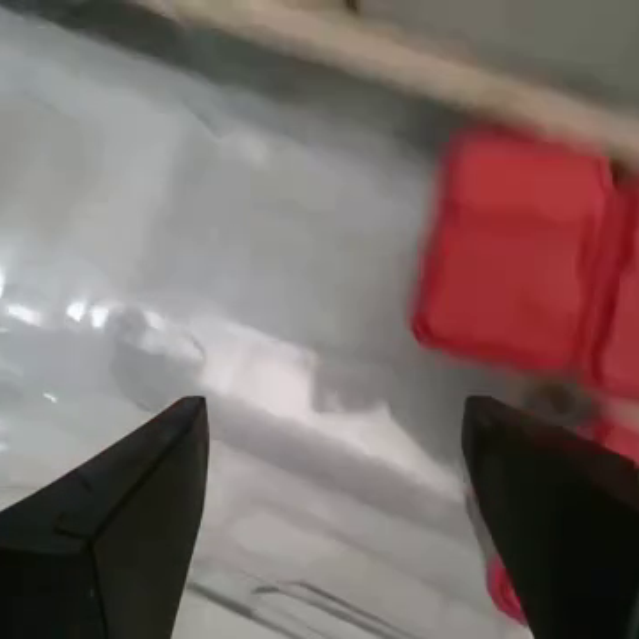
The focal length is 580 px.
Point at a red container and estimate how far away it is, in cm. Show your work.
Position in the image: (620, 284)
Endpoints: (582, 377), (632, 179)
Size in pixels = √((632 − 582)² + (377 − 179)²) = 204 px
Real size ≈ 5.8 cm
Distance = focal length × real size ÷ size in pixels = 580 × 5.8 ÷ 204 = 16.5 cm
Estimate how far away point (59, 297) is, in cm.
29.2
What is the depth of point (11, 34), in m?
0.303
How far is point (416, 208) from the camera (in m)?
0.255
